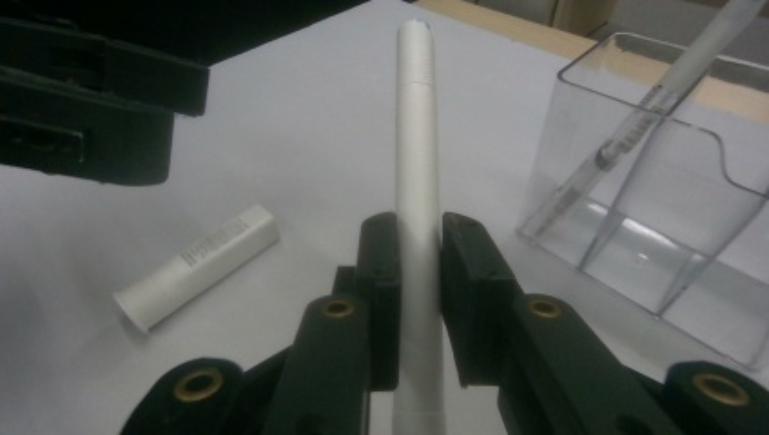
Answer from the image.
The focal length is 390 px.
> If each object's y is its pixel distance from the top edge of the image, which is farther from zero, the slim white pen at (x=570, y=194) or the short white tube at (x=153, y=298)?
the short white tube
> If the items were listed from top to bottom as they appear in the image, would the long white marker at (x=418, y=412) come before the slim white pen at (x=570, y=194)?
no
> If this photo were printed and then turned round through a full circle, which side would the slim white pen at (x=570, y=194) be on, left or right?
right
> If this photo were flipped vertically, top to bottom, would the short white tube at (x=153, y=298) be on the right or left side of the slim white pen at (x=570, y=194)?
left
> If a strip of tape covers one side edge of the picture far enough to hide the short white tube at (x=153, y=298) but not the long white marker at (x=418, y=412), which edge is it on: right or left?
left
